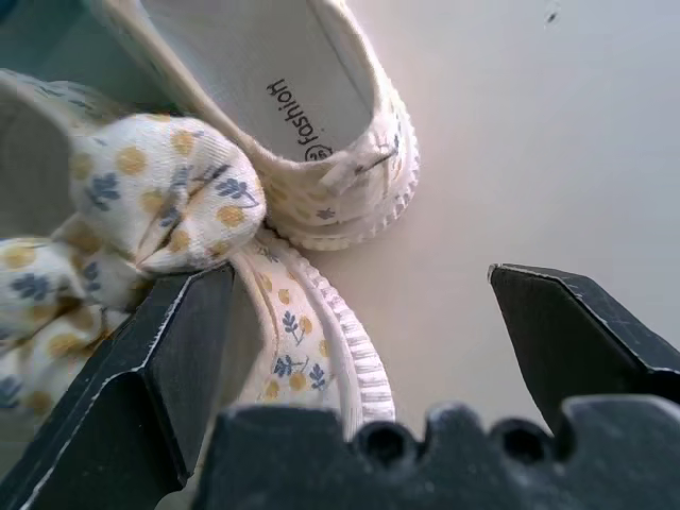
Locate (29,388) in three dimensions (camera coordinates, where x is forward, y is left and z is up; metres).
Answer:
(0.080, 0.059, -0.026)

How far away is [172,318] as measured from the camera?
6.9cm

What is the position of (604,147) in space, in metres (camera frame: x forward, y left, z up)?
(0.157, -0.101, 0.040)

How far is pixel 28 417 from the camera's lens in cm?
7.9

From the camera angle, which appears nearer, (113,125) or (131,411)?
(131,411)

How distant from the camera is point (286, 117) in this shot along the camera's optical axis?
15.1cm

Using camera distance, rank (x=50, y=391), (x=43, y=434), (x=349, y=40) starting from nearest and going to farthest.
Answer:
1. (x=43, y=434)
2. (x=50, y=391)
3. (x=349, y=40)

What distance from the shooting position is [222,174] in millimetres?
91

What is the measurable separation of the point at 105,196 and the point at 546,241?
143mm

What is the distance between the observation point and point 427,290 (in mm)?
157

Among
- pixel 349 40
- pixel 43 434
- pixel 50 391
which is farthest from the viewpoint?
pixel 349 40

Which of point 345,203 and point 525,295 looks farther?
point 345,203

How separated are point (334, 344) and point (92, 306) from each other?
0.075 meters

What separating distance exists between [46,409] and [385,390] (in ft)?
0.320

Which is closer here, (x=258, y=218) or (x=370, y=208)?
(x=258, y=218)

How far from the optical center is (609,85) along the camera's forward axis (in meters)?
0.159

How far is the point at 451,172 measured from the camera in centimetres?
16.1

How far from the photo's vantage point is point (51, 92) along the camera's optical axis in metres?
0.130

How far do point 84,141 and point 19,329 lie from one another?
0.132 ft

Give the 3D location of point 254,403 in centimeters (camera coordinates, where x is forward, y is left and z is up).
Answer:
(10.1, 1.9, -3.6)

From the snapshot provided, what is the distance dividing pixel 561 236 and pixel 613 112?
5.2 cm

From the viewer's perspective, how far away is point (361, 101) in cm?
13.7
